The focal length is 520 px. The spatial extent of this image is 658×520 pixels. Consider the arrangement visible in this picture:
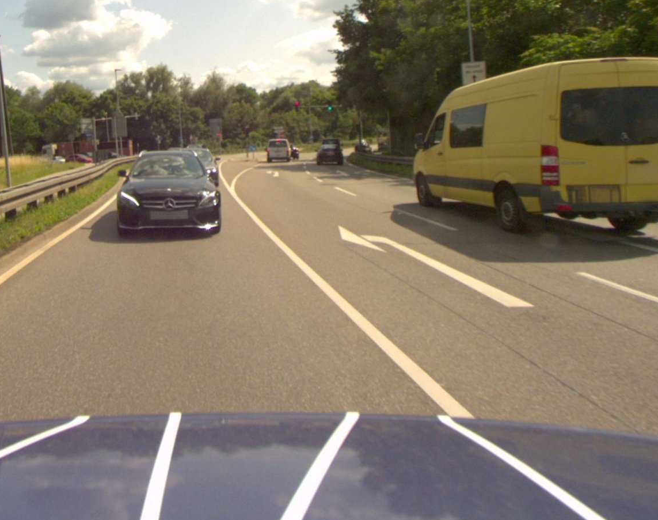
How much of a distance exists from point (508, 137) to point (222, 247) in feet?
16.2

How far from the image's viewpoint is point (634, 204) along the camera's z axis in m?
8.04

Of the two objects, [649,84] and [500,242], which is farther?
[500,242]

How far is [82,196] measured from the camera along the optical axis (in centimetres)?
1293

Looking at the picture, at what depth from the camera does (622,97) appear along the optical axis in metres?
7.76

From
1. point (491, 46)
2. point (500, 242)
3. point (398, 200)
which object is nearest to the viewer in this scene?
point (500, 242)

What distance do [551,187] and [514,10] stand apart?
17.5 metres

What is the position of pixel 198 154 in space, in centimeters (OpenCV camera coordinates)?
(-520, -415, 2038)

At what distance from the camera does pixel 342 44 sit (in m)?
40.5

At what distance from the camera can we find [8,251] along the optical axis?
675 centimetres

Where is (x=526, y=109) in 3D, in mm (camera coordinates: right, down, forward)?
(2890, -2369, 8933)

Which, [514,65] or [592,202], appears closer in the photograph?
[592,202]

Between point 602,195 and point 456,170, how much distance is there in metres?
3.54

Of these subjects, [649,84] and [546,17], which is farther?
[546,17]

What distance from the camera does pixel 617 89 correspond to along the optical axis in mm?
7738

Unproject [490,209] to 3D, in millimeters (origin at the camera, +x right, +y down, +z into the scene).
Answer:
(2604, -950, 10196)

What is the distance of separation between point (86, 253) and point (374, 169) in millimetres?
24417

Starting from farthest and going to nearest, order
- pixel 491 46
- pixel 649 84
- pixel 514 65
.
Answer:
1. pixel 514 65
2. pixel 491 46
3. pixel 649 84

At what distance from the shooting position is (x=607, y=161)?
7.84m

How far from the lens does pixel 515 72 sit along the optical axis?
979 inches

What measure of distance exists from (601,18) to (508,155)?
20525 millimetres

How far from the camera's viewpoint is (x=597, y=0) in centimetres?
2214

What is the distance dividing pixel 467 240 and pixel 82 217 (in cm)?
745
